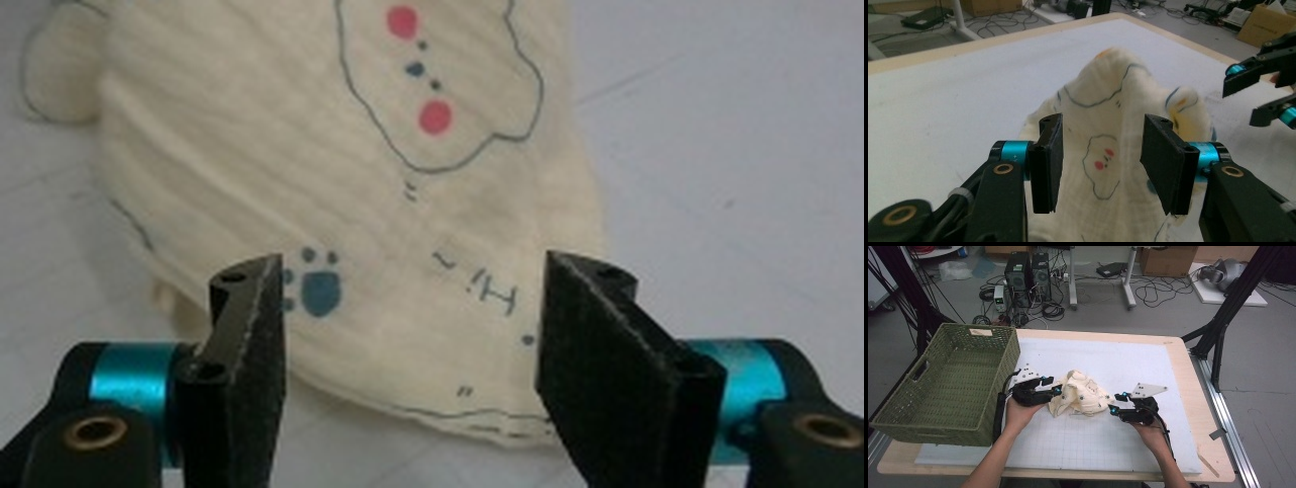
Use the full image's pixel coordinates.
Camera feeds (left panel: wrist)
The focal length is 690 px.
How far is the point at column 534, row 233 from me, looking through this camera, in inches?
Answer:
The point at column 534, row 233 sits about 7.5 in away.
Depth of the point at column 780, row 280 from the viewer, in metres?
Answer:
0.199 m.
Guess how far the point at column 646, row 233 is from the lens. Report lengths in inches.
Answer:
About 8.2 in from the camera.
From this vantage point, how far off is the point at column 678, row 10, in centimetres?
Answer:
It's roughly 29.6 cm from the lens.
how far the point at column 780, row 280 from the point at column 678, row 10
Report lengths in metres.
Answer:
I'd say 0.141 m.
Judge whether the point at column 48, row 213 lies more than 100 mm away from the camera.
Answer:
yes
